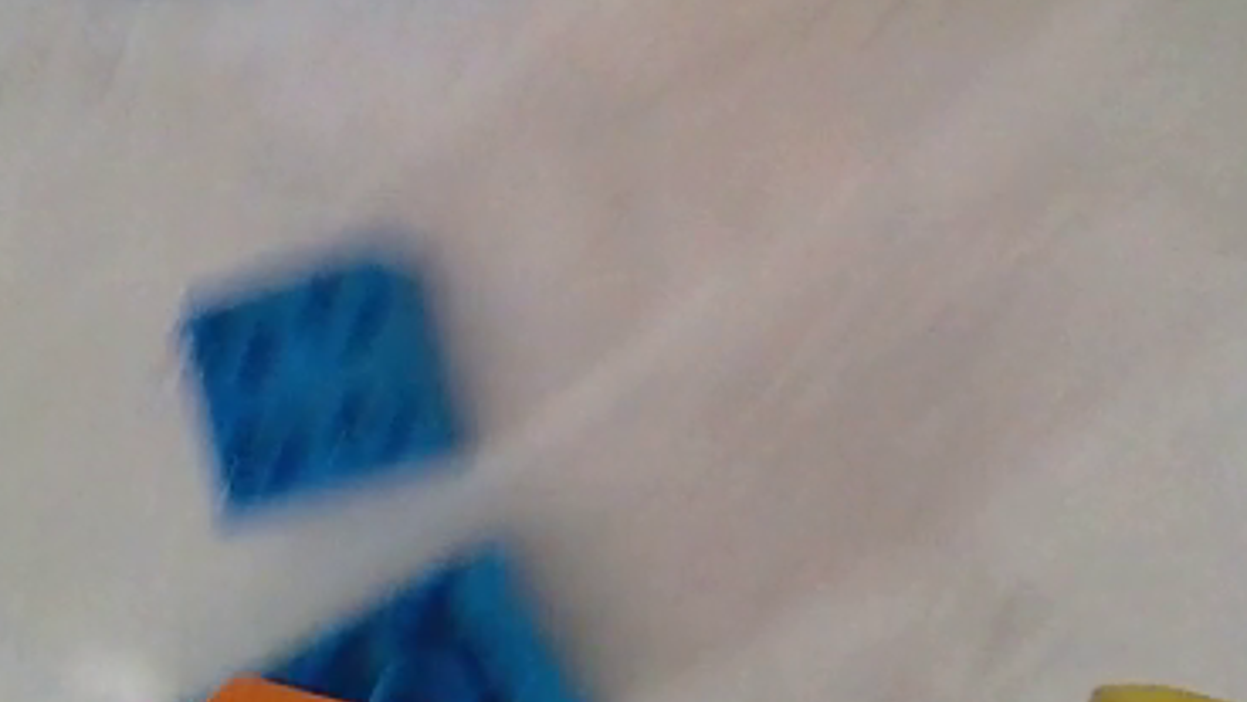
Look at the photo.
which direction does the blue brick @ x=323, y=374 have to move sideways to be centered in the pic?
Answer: right
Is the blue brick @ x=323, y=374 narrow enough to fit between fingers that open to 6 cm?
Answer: yes
